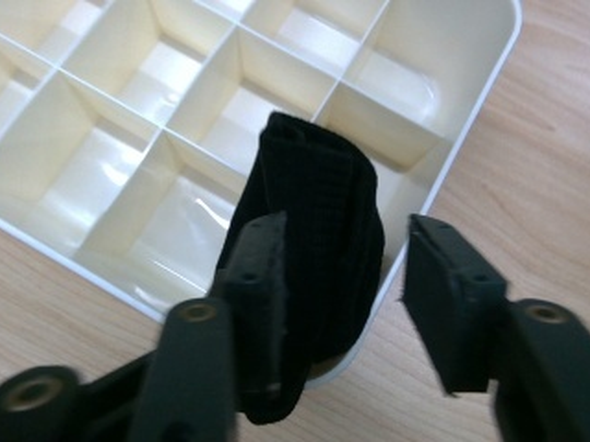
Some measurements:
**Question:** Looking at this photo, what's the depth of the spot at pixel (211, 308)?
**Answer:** ~7.2 cm

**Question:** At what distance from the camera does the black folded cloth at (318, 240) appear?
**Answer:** ~12.4 cm

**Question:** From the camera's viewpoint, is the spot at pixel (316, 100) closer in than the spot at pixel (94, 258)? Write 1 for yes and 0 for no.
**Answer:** 0

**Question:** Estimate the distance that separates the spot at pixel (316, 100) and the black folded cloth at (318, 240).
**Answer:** ~11.8 cm

